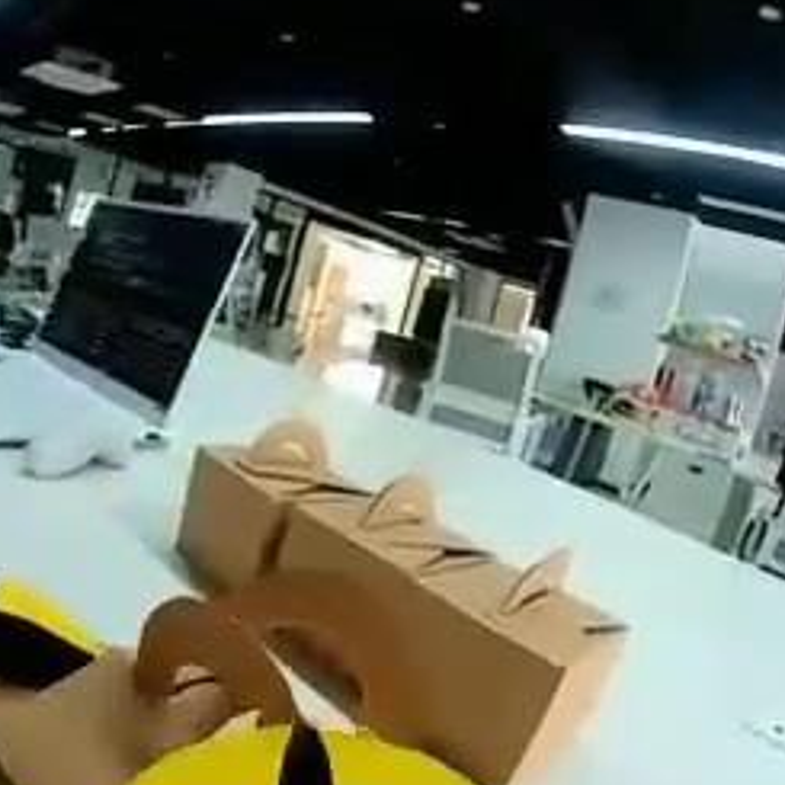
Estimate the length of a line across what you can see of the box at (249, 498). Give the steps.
Real size ~ 13.0 cm
Endpoints: (179, 551), (323, 444)
Size in pixels = sqrt((323 - 179)**2 + (551 - 444)**2) = 179 px
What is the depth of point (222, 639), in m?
0.14
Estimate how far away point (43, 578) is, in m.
0.39
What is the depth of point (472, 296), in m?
5.23
